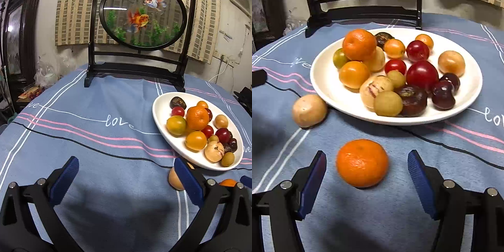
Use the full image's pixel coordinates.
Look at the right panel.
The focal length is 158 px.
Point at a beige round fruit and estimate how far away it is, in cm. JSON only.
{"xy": [309, 111], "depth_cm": 17.3}
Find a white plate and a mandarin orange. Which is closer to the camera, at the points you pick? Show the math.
White plate: pixel (467, 89), depth ≈ 17.7 cm
Mandarin orange: pixel (362, 163), depth ≈ 11.7 cm
Depths: 11.7 < 17.7
Closer: mandarin orange
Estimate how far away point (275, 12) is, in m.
1.09
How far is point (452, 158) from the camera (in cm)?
13.7
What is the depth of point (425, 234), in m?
0.10
